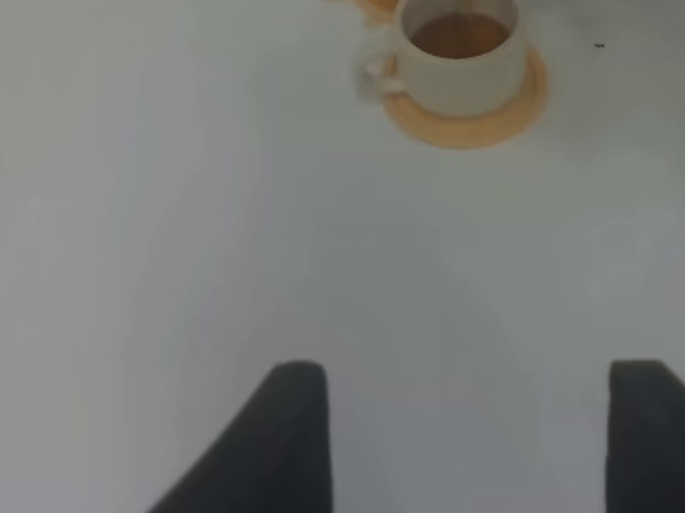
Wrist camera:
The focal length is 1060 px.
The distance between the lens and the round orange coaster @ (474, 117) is 37 cm.
